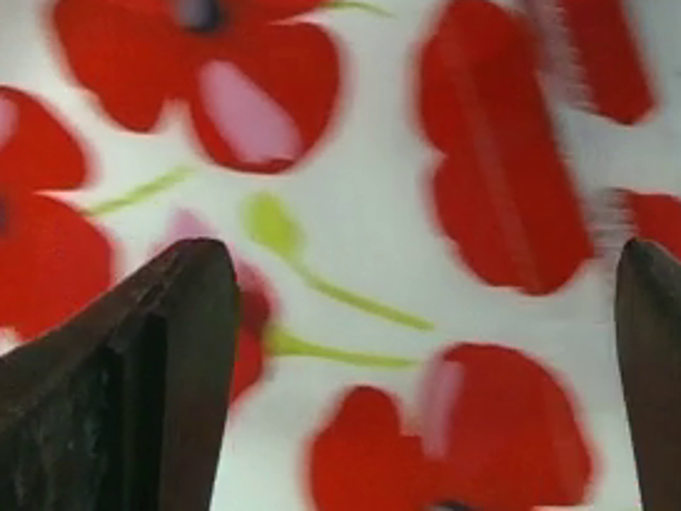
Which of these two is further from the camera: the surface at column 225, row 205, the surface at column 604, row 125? It's the surface at column 225, row 205.
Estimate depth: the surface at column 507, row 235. It's roughly 196 millimetres from the lens.
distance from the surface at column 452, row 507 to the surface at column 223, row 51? roughly 104 millimetres
